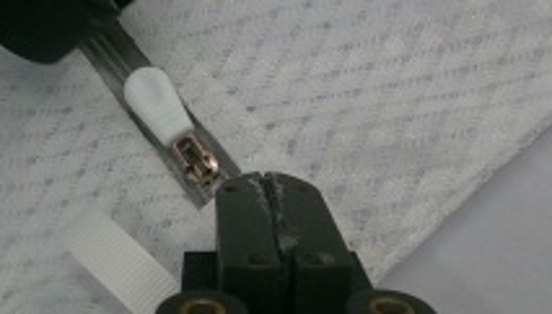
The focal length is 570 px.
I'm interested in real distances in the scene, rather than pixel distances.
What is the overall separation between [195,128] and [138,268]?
4.5 cm

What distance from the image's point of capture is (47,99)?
0.135 metres

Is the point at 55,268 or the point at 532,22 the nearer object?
the point at 55,268

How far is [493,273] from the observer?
110 mm

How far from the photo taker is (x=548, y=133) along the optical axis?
124 mm

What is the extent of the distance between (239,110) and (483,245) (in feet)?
0.195

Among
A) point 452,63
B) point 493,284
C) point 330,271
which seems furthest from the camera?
point 452,63

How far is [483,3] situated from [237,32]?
0.194ft

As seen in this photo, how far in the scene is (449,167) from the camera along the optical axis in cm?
12.1

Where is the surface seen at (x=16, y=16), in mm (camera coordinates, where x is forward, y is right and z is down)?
(108, -50, -27)

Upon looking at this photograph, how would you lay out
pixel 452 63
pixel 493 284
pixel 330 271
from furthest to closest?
pixel 452 63 → pixel 493 284 → pixel 330 271

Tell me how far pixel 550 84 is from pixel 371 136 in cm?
4.1

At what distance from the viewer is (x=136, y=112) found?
0.128 meters

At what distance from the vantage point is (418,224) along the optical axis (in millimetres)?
115

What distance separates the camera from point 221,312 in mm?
67

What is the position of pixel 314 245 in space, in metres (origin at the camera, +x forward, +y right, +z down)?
(0.077, 0.005, 0.012)

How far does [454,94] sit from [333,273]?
0.071m

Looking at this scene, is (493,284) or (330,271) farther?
(493,284)

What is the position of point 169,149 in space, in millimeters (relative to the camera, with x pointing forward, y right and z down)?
(125, -24, -2)

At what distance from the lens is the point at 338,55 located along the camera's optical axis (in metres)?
0.137

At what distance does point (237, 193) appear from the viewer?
0.302 feet

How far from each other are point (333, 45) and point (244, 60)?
2.1 centimetres
